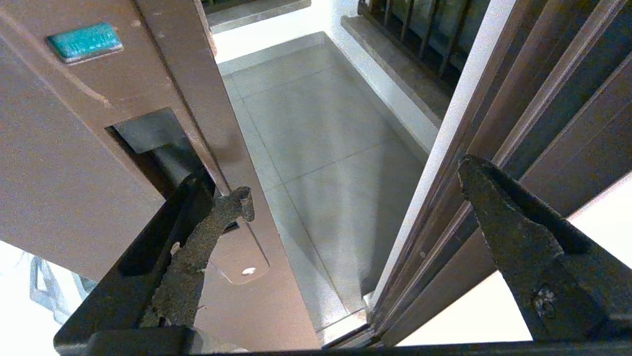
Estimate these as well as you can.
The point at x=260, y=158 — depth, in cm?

146.6

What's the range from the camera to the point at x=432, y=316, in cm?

60.3

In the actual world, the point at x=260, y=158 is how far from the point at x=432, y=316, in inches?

41.5

